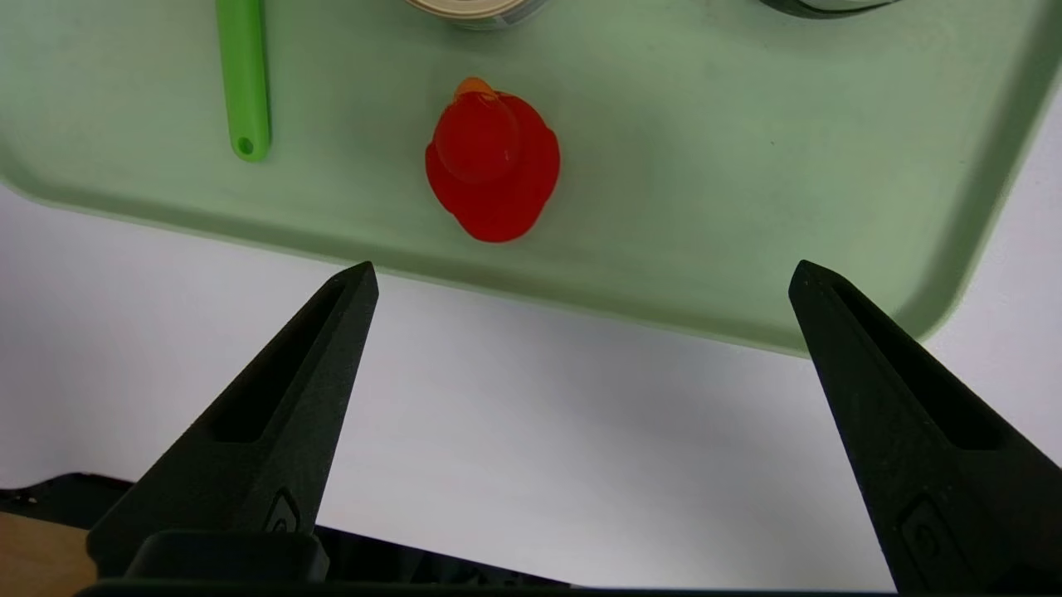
How broad is the red toy?
[1] 64 millimeters
[2] 42 millimeters

[2]

distance from camera to the red toy?
[1] 160 millimeters
[2] 269 millimeters

[1]

How far into the scene is the green tray, counting from the camera?
[1] 87 millimeters
[2] 393 millimeters
[3] 185 millimeters

[3]

